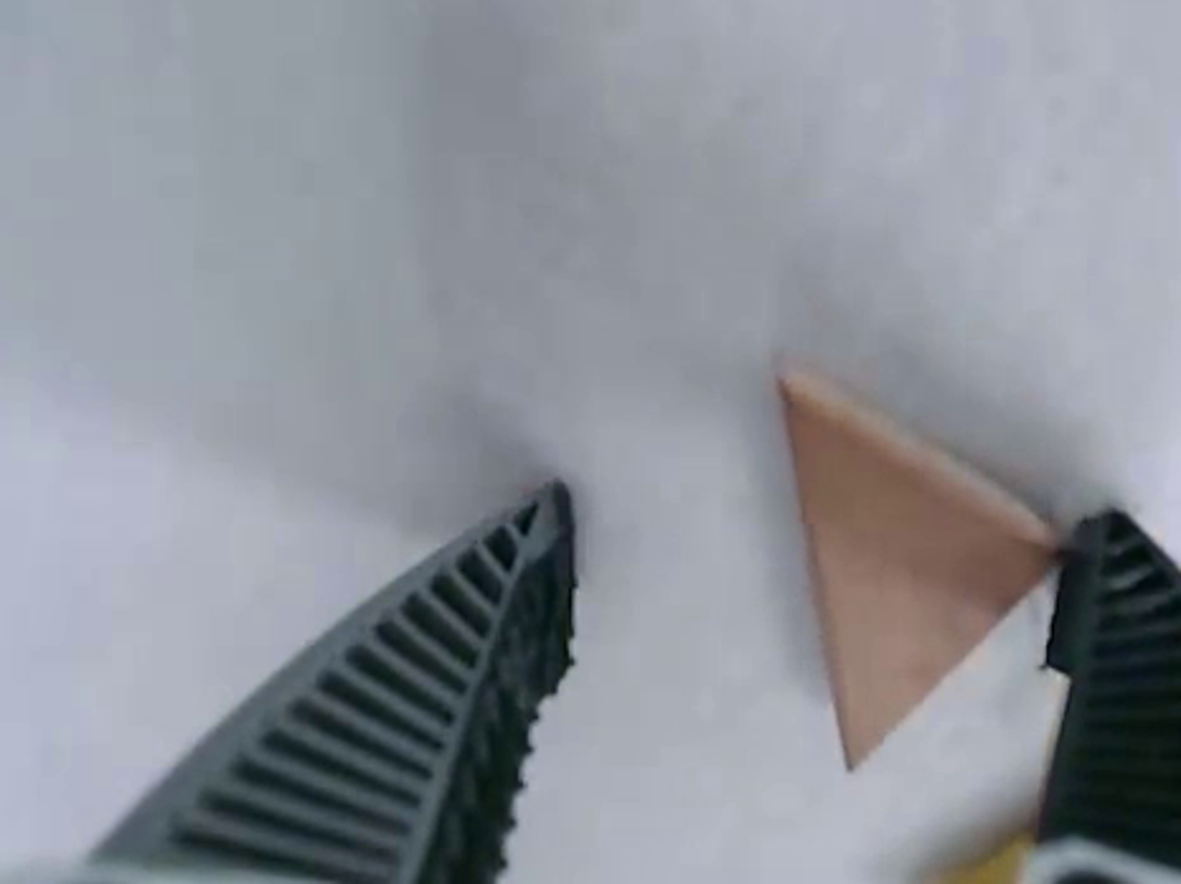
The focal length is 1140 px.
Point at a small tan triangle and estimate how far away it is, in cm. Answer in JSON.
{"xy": [910, 560], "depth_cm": 11.2}
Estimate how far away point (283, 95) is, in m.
0.10
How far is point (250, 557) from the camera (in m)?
0.12
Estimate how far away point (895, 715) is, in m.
0.12
